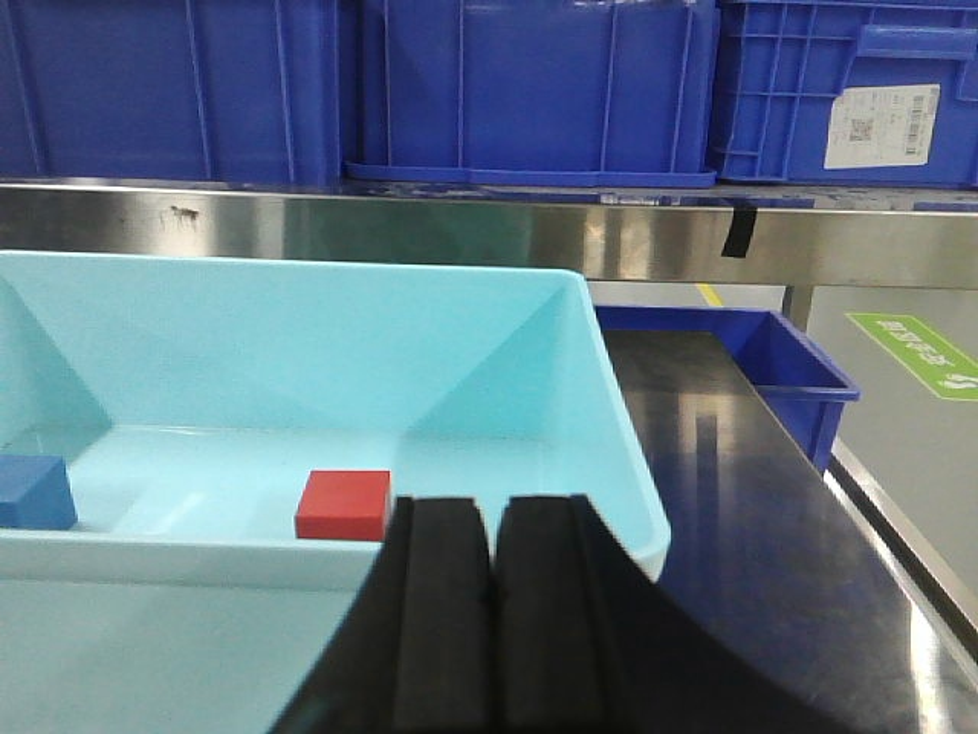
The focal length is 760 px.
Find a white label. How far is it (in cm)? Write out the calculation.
Location: (882, 126)
Opposite edges: (881, 86), (883, 167)
Span in pixels = sqrt((883 - 881)^2 + (167 - 86)^2) = 81 px
True span ≈ 7.0 cm
Distance = focal length * true span / span in pixels = 760 * 7.0 / 81 = 65.7 cm
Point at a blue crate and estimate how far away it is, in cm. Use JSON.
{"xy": [780, 92], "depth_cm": 68.7}
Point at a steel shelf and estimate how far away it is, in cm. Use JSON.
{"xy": [459, 230], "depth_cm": 55.3}
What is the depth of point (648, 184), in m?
0.706
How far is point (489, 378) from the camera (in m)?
0.410
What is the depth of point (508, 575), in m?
0.091
